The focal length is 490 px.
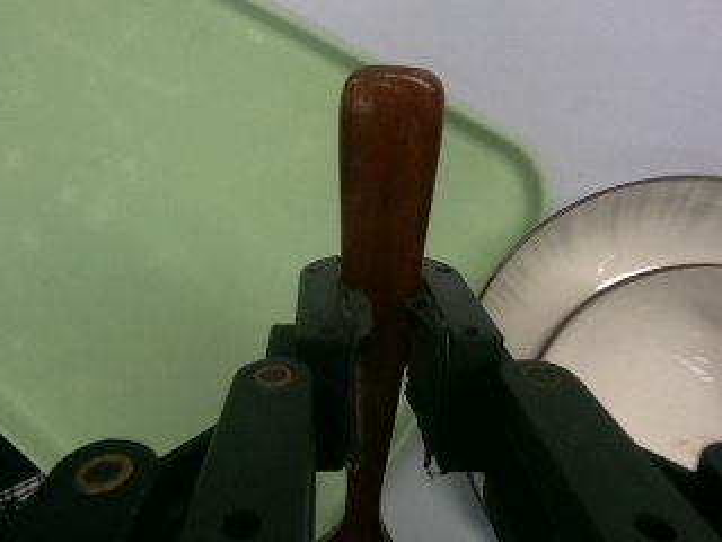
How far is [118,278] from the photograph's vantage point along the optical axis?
262 millimetres

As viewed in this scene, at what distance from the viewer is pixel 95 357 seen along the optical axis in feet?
0.850

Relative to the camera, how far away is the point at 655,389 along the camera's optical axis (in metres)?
0.215

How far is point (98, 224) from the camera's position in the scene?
0.876 feet

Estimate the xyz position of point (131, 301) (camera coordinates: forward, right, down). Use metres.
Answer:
(0.260, -0.125, 0.017)

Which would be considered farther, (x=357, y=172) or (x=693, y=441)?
(x=693, y=441)

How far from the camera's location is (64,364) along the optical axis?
261 mm

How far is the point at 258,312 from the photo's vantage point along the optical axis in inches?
9.83

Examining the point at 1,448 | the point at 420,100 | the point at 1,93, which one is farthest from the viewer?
the point at 1,448

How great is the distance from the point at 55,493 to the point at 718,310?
0.245 m

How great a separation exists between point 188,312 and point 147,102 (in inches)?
4.81

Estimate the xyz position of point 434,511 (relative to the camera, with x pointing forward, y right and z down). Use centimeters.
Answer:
(23.1, 3.4, 11.2)

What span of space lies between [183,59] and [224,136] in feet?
0.176

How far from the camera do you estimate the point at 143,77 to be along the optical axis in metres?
0.272

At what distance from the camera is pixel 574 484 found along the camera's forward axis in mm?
53

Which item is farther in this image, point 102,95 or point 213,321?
point 102,95

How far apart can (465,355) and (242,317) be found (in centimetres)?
19.0

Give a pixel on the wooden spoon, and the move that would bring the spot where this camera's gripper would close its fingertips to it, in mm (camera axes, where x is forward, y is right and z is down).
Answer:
(391, 193), offset (-31, 3, -19)

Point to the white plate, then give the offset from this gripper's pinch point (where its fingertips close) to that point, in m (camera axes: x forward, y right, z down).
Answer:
[646,294], offset (0.108, 0.122, 0.004)
